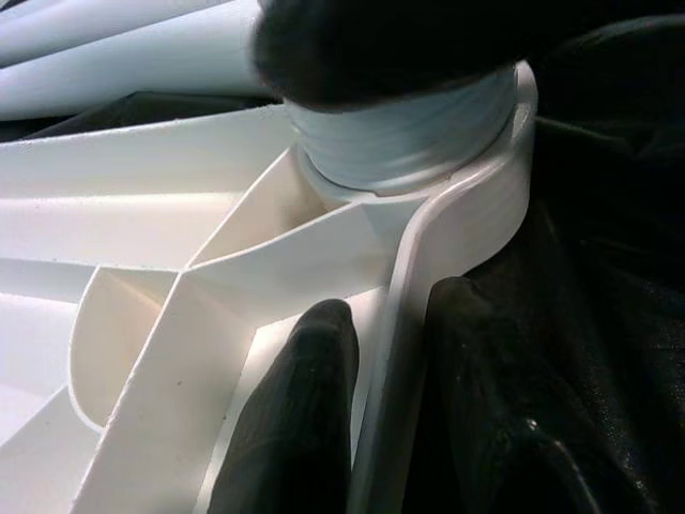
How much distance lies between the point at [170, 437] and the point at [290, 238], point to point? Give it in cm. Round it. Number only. 6
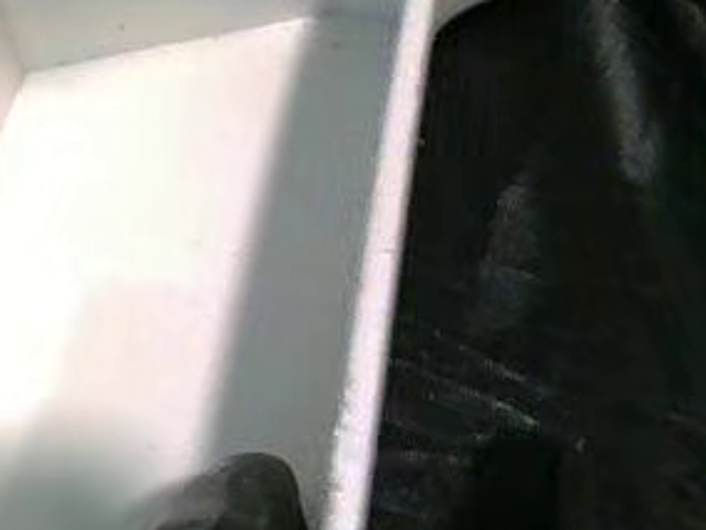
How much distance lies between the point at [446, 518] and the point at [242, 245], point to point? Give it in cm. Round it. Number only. 5
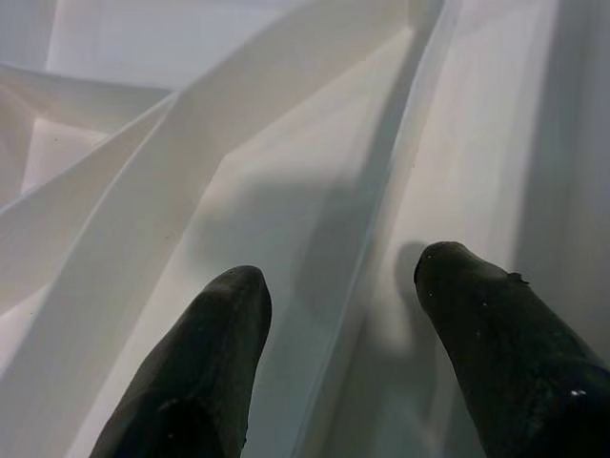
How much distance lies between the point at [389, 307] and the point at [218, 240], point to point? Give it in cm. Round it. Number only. 7
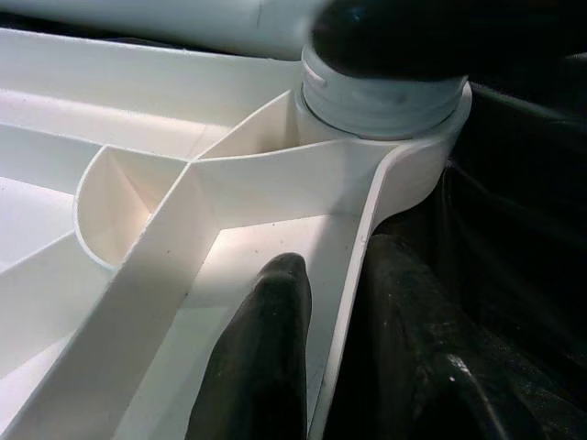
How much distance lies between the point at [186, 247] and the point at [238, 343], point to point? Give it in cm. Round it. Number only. 7
